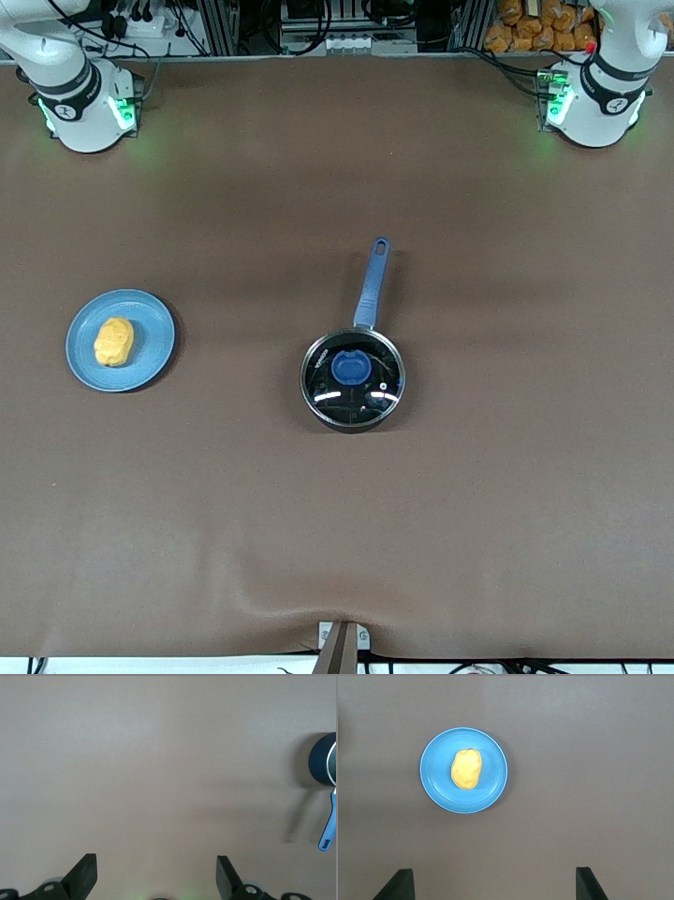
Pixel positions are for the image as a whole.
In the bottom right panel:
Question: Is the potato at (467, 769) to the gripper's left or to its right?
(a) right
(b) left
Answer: (b)

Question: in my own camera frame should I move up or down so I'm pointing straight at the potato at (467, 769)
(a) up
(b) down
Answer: (a)

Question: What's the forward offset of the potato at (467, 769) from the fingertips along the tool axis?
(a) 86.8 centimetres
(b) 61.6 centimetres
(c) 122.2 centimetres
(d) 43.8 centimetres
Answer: (d)

